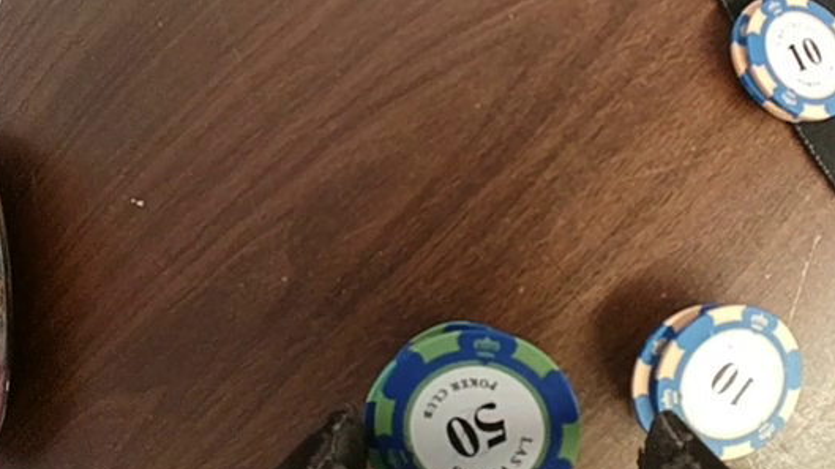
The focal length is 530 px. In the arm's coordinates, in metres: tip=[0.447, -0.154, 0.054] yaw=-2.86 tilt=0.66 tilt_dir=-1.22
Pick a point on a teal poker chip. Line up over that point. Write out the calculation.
Teal poker chip: at (471, 414)
Going straight down, the gripper lands at: (503, 442)
Error right in the picture ≈ -0.005 m
Error up in the picture ≈ 0.008 m
Picture right, in the arm's axes = (cos(yaw), sin(yaw)) = (cos(-2.86), sin(-2.86)) = (-0.961, -0.278)
Picture up, in the arm's axes = (-sin(yaw), cos(yaw)) = (0.278, -0.961)
Move = error right · picture right + error up · picture up = -0.005 · (-0.961, -0.278) + 0.008 · (0.278, -0.961) = (0.007, -0.006) m
New position = tip + move = (0.447, -0.154) + (0.007, -0.006) = (0.454, -0.160) m
Length of the move = √(0.007² + (-0.006)²) = 0.009 m
Lined up to begin with (within 0.02 m)? 0.009 < 0.02, so yes
